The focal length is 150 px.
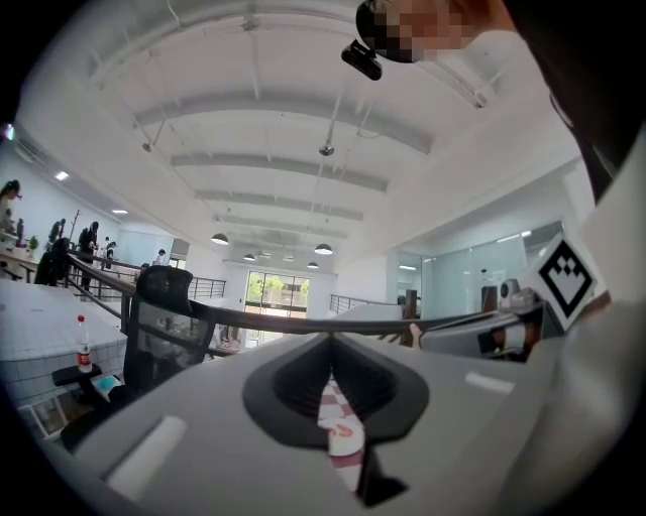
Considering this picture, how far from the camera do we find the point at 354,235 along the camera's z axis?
519.0cm

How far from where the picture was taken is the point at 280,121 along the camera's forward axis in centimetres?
190.0

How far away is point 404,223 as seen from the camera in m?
2.983

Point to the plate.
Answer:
(341,430)

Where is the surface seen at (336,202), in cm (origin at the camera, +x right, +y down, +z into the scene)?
(28.8, -155.5, 412.6)

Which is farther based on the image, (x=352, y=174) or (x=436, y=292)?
(x=436, y=292)

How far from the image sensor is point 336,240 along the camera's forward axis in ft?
19.278

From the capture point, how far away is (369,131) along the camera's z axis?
72.29 inches

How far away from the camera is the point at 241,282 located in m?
5.156

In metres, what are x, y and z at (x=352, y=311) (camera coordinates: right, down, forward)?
(0.396, 0.826, 2.191)

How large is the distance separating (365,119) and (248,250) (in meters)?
5.607

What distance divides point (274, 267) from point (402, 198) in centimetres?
484.3

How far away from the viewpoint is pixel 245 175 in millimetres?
3172

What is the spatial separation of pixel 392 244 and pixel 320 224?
2.658 metres

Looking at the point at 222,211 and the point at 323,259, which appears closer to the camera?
the point at 222,211

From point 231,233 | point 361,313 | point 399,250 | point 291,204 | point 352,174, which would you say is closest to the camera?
point 361,313

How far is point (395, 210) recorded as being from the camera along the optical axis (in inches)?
128.44

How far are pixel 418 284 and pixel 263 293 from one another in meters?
5.201
